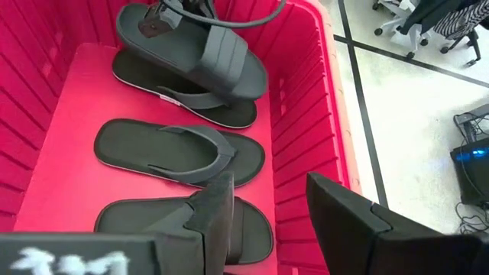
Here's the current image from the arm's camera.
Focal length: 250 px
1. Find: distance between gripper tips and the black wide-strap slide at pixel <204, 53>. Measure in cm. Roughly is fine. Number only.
28
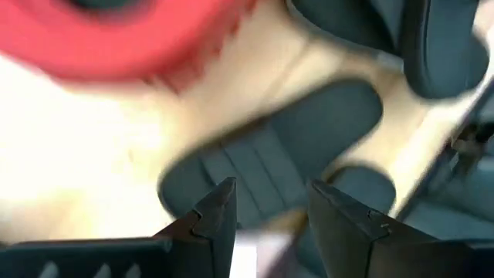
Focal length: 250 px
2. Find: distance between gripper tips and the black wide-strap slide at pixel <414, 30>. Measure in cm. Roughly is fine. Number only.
25
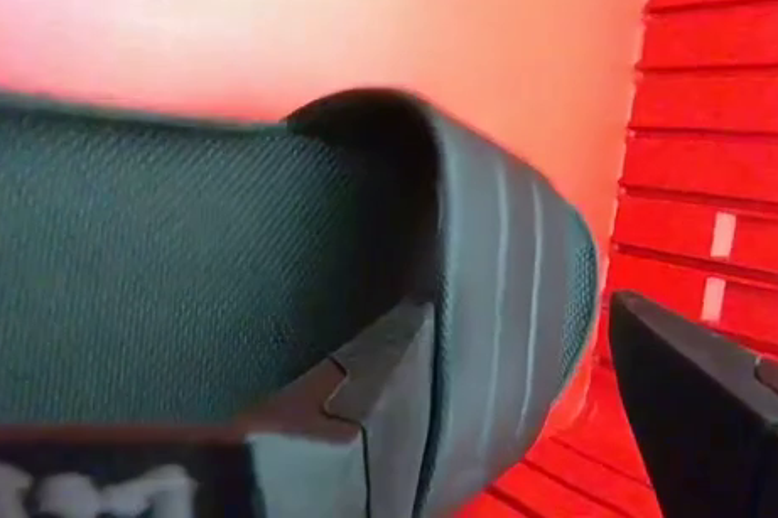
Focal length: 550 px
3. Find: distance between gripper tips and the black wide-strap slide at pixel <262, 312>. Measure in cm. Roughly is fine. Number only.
6
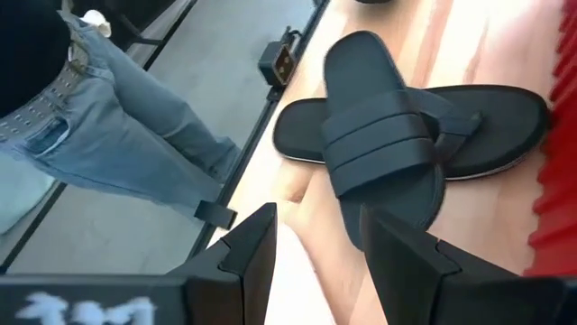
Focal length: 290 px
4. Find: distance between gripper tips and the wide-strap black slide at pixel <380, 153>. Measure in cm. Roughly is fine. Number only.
14
